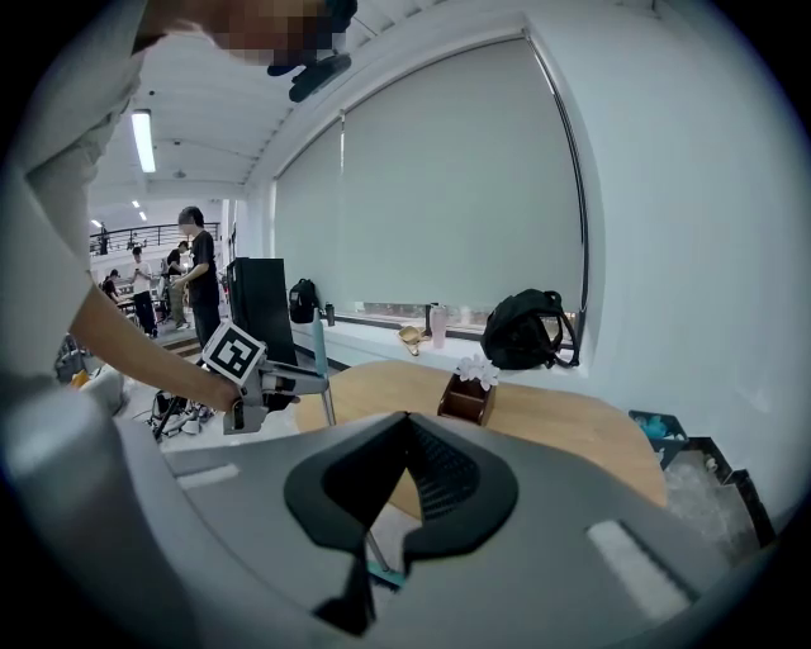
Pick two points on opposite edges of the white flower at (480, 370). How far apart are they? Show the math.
Real size ≈ 10.5 cm
Edges: (459, 362), (498, 378)
Size in the image = √((498 − 459)² + (378 − 362)²) = 42 px
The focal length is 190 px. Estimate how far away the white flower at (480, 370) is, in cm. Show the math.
Depth = focal length × real size ÷ size in the image = 190 × 10.5 ÷ 42 = 47.5 cm
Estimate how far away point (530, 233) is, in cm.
85.6
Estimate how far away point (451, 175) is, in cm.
97.9
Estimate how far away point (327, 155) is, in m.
1.478
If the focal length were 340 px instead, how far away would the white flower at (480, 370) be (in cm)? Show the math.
Depth = focal length × real size ÷ size in the image = 340 × 10.5 ÷ 42 = 85.0 cm
